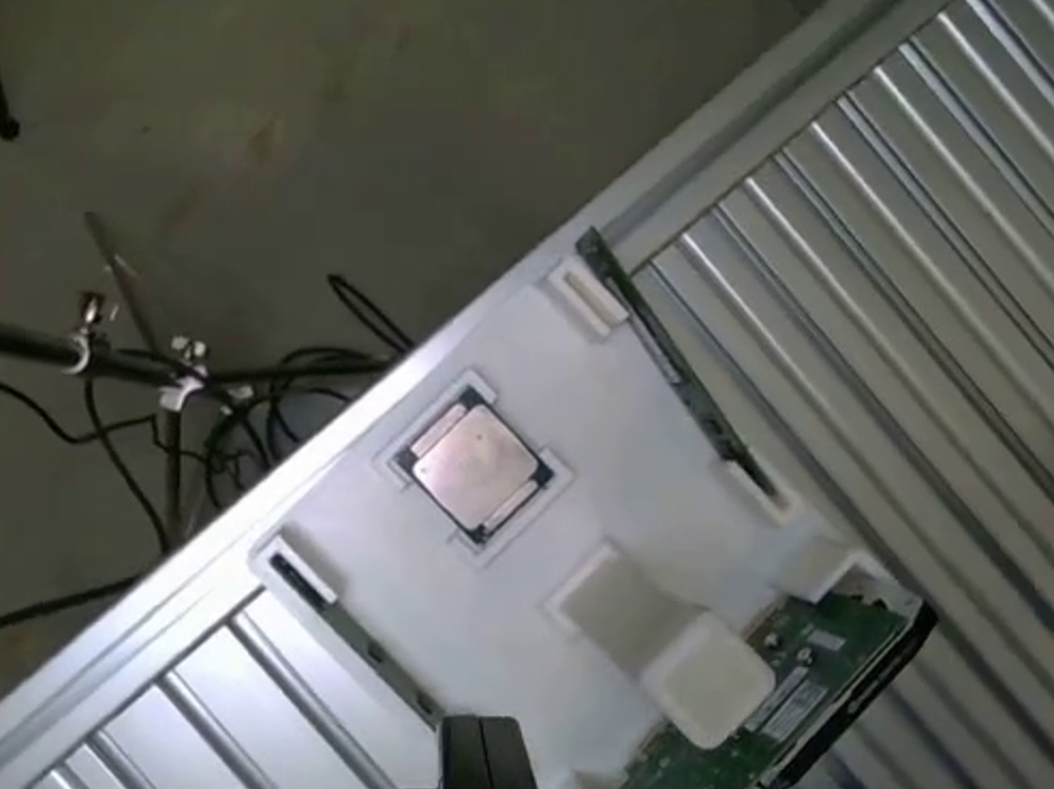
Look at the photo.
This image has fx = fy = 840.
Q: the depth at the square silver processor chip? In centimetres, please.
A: 35.2 cm
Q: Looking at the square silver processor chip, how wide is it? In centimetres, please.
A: 5.0 cm
